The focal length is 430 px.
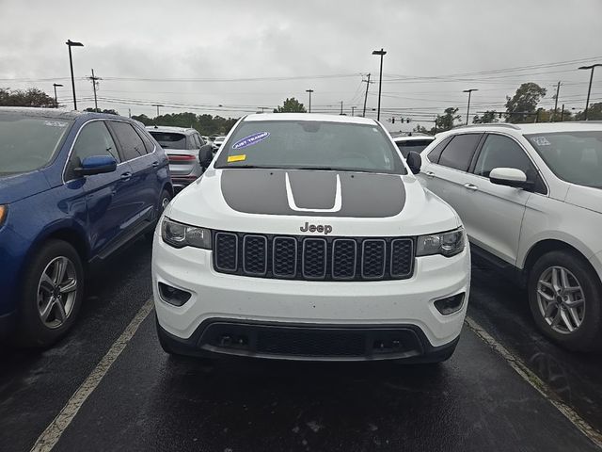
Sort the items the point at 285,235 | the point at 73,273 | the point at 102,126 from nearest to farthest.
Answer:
the point at 285,235 < the point at 73,273 < the point at 102,126

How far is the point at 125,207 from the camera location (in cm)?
454

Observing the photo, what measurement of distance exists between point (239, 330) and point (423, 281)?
1040mm

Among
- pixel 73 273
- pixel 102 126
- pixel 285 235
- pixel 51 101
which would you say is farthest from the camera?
pixel 51 101

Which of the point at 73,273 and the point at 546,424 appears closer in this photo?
the point at 546,424

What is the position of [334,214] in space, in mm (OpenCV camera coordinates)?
(190, -67, 2443)

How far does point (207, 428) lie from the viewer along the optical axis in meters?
2.35

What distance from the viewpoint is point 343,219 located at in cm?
239

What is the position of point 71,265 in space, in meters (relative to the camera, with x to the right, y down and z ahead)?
(-1.79, 0.30, 3.35)

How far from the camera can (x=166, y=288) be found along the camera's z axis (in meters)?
2.45

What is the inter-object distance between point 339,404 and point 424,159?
14.3 feet

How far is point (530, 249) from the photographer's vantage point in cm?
372

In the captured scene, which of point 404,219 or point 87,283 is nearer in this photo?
point 404,219

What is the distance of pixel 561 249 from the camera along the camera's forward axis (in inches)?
135

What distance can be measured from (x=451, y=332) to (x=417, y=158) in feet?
6.66

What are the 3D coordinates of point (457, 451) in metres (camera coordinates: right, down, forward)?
(0.82, 1.18, 2.24)

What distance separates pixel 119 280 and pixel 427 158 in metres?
4.29

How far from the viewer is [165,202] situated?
619 centimetres

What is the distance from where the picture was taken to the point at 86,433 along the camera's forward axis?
2277mm

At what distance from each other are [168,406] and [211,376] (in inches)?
14.4

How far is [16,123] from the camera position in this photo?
382 centimetres

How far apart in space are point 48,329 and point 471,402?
9.54 ft
